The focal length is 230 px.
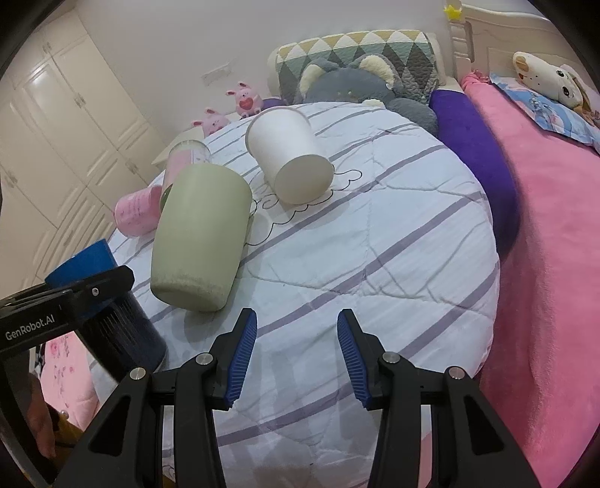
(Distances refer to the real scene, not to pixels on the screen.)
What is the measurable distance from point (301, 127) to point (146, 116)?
6.995ft

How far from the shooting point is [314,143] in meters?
0.18

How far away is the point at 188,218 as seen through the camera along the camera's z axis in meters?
0.15

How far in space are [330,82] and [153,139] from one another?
1743mm

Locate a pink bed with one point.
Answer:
[555,225]

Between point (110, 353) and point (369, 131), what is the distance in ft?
1.08

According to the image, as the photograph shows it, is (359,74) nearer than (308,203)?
No

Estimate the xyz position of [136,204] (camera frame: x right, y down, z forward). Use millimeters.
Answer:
(-206, -68, 243)

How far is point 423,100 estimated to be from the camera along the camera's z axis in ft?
1.97

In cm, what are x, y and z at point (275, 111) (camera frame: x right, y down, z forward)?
(-2.0, -14.4, 19.7)

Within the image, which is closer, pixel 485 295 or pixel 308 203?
pixel 485 295

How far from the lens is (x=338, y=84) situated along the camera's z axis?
629 millimetres

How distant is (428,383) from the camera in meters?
0.07

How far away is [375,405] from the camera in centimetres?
6.4

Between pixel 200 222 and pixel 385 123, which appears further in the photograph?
pixel 385 123

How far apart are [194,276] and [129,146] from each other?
206.1 cm

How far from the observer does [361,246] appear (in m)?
0.16

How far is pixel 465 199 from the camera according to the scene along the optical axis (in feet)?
0.49
